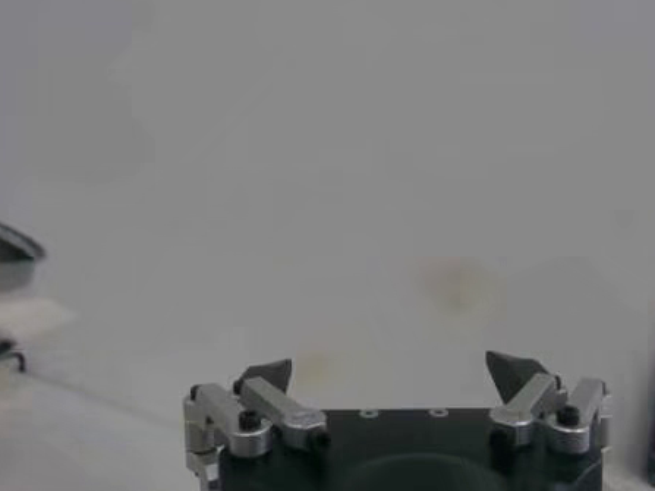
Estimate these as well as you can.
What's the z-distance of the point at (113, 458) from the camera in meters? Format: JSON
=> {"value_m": 0.570}
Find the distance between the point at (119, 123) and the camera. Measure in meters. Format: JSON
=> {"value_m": 0.717}
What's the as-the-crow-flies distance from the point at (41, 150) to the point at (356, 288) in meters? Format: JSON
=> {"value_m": 0.482}
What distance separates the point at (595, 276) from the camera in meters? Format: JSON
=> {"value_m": 0.674}
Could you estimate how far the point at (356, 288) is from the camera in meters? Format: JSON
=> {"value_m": 0.691}
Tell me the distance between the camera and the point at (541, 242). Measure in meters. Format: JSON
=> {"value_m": 0.679}
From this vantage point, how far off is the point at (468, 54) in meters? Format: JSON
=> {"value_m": 0.685}
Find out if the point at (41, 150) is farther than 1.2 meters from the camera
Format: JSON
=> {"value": false}
